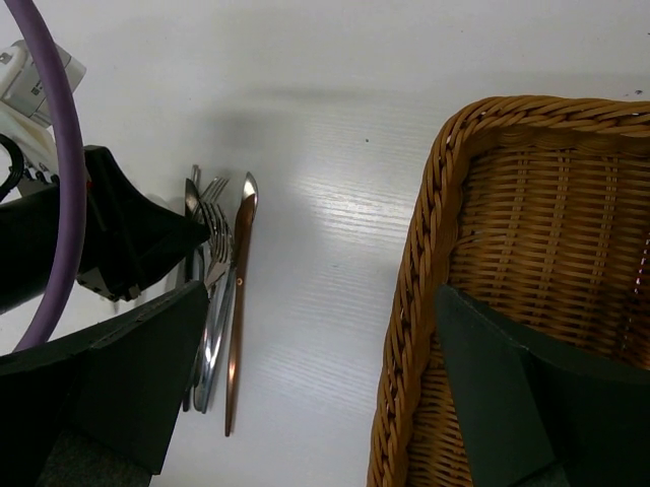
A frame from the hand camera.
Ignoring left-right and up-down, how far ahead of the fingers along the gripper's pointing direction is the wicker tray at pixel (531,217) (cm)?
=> 9.6 cm
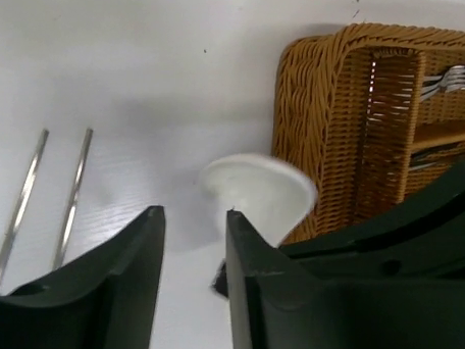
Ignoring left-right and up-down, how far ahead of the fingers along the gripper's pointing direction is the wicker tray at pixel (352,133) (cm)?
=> 19.9 cm
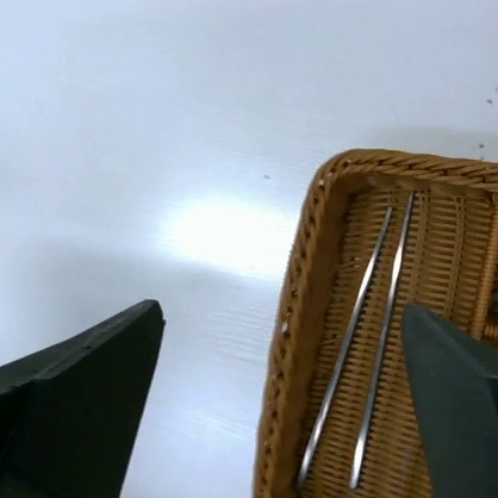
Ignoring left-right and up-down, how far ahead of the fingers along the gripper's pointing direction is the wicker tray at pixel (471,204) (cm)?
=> 16.7 cm
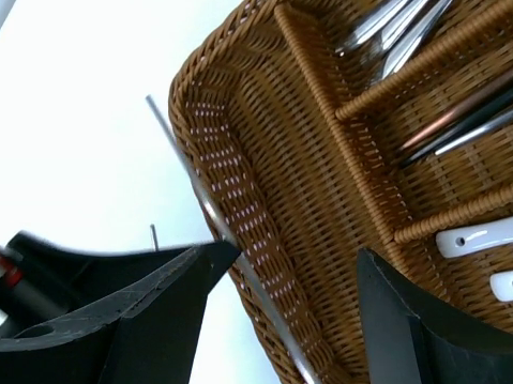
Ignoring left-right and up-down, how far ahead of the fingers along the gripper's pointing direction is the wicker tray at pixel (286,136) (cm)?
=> 18.1 cm
